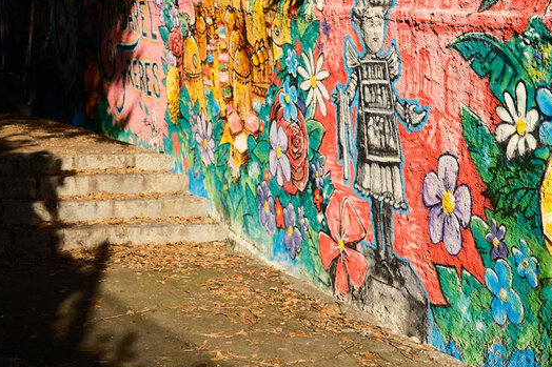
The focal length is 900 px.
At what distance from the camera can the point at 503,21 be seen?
4010 millimetres

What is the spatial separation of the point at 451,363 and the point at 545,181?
1.26 meters

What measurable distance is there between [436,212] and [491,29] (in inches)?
41.7

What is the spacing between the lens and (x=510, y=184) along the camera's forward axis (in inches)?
160

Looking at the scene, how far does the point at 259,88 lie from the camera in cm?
655

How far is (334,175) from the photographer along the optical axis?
5.66 metres

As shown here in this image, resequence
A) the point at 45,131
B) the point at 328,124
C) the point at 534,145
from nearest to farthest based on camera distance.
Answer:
the point at 534,145
the point at 328,124
the point at 45,131

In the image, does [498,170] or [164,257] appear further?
[164,257]

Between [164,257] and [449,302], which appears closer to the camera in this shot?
[449,302]

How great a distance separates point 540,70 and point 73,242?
4.52 m

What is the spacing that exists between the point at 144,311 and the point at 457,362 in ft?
6.88

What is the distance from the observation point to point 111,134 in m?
9.63

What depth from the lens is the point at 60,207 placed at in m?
7.62

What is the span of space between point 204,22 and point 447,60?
3308mm

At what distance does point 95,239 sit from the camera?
289 inches

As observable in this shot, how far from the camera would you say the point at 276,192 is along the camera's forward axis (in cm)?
651

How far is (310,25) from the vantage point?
18.9 feet

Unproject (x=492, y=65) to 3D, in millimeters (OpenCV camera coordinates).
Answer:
(1010, -550, 4098)

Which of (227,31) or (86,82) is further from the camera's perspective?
(86,82)

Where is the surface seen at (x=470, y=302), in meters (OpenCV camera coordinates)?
(0.97, 0.60, 4.47)

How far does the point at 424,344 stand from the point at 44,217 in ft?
12.5

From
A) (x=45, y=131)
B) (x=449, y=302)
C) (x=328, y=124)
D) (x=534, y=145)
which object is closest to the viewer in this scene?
(x=534, y=145)

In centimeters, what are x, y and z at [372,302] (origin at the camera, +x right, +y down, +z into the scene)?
(58, 71, 542)
